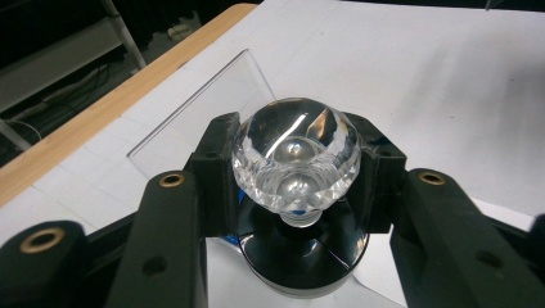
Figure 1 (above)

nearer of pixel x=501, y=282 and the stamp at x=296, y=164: pixel x=501, y=282
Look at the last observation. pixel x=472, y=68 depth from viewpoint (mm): 331
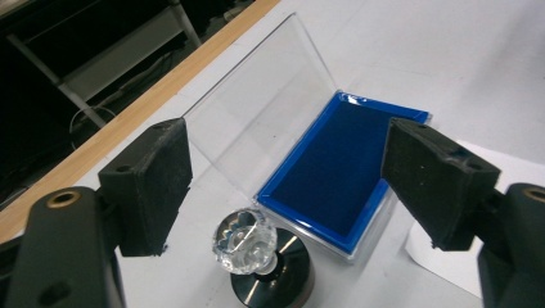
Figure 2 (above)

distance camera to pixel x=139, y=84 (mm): 1856
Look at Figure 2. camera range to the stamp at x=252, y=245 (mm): 136
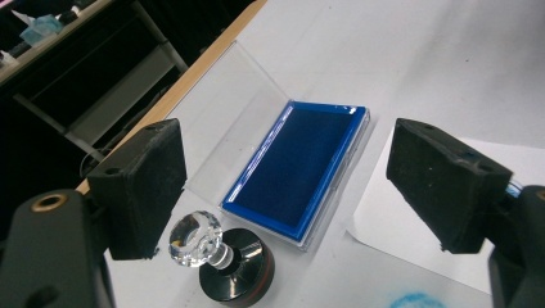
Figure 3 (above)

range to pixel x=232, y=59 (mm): 264
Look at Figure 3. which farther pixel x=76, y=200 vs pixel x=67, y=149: pixel x=67, y=149
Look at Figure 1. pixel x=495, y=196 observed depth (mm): 220
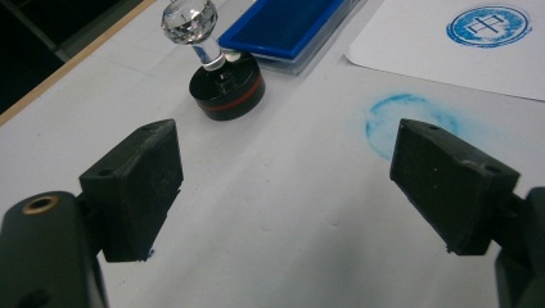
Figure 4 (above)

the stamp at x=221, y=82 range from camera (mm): 190
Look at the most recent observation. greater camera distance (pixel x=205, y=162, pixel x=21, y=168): pixel x=21, y=168
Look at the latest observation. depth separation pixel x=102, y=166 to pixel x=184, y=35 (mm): 88
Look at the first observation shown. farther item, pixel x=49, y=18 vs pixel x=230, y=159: pixel x=49, y=18
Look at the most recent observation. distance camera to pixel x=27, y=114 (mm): 315
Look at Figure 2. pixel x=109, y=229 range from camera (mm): 69
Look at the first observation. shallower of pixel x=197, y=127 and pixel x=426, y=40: pixel x=197, y=127
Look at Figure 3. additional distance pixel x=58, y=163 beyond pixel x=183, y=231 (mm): 1262
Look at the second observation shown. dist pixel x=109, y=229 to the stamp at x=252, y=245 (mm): 78
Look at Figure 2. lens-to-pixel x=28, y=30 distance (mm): 1231
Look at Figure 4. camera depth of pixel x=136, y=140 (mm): 86
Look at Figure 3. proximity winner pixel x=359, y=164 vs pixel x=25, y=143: pixel x=359, y=164
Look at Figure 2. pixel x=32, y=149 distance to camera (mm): 1359
